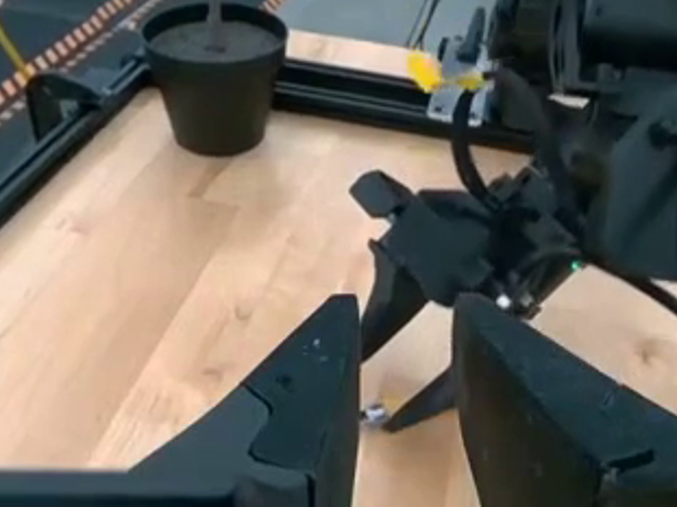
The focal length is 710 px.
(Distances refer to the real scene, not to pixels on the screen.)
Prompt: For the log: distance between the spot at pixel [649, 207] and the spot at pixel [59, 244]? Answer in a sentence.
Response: The distance is about 405 mm.

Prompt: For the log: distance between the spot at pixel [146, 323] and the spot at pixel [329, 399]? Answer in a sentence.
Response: The distance is about 412 mm.

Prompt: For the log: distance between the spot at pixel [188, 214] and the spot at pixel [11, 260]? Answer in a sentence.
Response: The distance is about 130 mm.

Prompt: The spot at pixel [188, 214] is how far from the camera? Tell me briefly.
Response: About 550 mm.

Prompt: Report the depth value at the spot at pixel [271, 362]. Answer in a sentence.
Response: I'd say 82 mm.

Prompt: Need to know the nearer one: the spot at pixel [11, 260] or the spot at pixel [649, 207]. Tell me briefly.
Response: The spot at pixel [649, 207], it seems.

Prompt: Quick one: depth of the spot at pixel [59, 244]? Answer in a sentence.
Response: I'd say 515 mm.

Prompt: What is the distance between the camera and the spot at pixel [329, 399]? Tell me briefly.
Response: Roughly 72 mm from the viewpoint.

